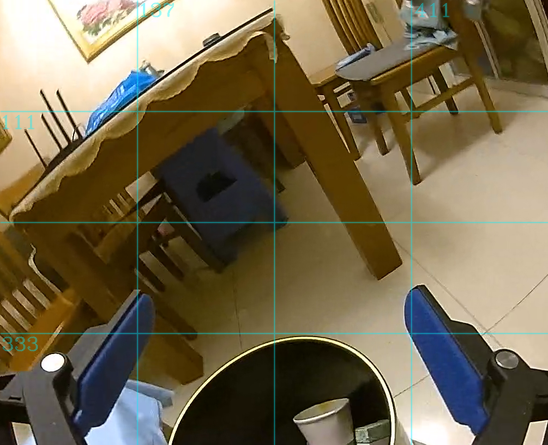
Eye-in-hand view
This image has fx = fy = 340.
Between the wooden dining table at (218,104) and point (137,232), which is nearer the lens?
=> the wooden dining table at (218,104)
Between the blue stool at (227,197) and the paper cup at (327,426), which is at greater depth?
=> the blue stool
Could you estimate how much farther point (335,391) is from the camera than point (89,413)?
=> around 30.3cm
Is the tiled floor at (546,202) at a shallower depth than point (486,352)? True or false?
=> false
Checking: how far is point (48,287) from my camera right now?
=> around 112.9cm
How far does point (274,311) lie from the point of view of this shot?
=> around 111.5cm
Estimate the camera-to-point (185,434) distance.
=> around 31.6cm
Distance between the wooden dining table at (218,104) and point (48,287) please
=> around 106.3cm
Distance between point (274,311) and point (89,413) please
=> around 108.3cm
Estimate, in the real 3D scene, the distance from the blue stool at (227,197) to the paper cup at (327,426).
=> around 116.4cm
